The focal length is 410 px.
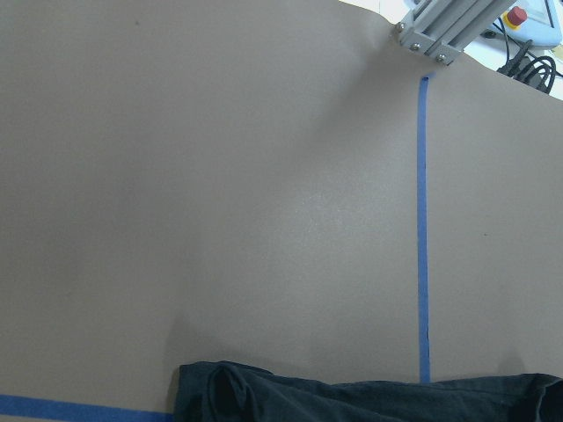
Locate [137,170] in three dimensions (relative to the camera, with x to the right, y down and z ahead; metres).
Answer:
(-0.104, -0.031, 0.294)

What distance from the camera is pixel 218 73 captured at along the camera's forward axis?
1.135 ft

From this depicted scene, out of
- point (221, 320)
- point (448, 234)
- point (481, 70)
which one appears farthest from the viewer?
point (481, 70)

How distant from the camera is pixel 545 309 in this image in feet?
1.269

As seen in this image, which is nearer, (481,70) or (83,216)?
(83,216)

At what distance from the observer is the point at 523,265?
395 millimetres

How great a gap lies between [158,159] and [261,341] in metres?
0.151

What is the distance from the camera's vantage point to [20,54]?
0.958ft

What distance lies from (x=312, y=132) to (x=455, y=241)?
164mm

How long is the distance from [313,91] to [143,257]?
211mm

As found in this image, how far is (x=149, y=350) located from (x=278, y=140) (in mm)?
189

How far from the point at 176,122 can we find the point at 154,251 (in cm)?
10.3

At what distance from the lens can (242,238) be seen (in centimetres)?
30.4

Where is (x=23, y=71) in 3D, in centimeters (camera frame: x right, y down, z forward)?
(-18.3, -10.1, 28.8)

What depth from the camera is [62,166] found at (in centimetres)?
27.7

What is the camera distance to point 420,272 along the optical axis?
350 mm

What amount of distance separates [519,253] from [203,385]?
321mm

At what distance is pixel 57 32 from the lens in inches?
12.07

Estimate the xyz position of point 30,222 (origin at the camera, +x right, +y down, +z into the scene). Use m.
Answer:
(-0.160, 0.006, 0.259)

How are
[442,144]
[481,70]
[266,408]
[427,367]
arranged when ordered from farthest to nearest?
[481,70], [442,144], [427,367], [266,408]

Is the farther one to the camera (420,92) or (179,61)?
(420,92)

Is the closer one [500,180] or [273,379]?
[273,379]

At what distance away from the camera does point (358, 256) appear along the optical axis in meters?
0.334
